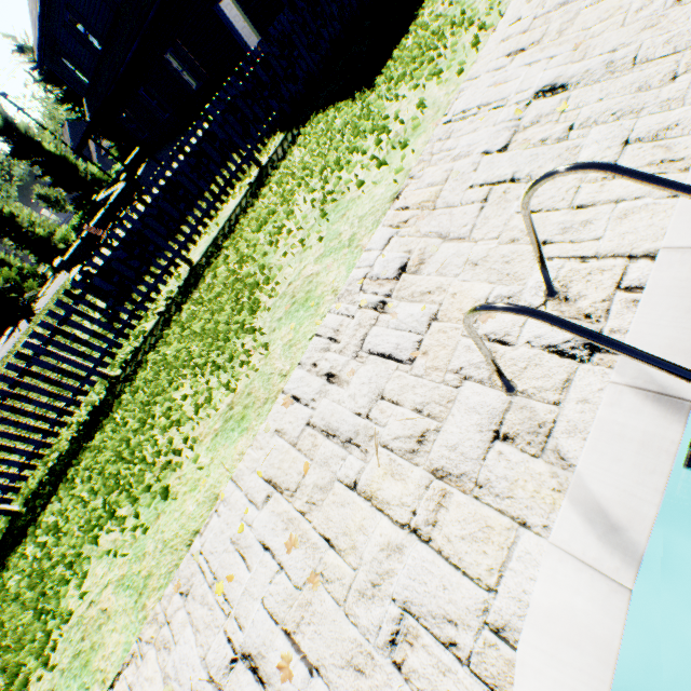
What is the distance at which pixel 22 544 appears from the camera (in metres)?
5.22

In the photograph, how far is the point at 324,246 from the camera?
4273mm

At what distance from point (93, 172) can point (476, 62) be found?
34.4 m

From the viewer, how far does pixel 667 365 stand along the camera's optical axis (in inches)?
42.6

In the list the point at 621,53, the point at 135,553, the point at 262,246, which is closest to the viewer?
the point at 621,53

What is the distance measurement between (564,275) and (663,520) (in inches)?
108

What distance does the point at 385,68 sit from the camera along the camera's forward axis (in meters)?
5.83

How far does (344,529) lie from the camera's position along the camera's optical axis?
2242mm

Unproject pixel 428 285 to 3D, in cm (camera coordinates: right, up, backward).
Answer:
(68, 49, -285)

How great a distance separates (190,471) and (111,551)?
1.32 metres

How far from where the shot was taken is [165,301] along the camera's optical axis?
272 inches

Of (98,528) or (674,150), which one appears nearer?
(674,150)

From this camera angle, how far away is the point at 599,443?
1646 millimetres

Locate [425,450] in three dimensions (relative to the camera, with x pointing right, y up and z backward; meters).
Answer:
(0.51, -0.66, -2.18)

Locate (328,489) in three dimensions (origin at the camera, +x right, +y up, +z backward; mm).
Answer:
(-119, -1027, -2461)

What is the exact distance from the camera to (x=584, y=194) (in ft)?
7.86

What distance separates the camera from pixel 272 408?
326 cm

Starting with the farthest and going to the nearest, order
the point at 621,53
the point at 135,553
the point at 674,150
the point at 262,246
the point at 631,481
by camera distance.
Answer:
1. the point at 262,246
2. the point at 135,553
3. the point at 621,53
4. the point at 674,150
5. the point at 631,481

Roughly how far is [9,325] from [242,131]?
29.8 metres

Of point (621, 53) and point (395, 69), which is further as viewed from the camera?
point (395, 69)

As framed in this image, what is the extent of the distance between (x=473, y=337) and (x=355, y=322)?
164cm

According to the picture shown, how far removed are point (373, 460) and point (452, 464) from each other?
1.83ft

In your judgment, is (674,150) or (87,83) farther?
(87,83)
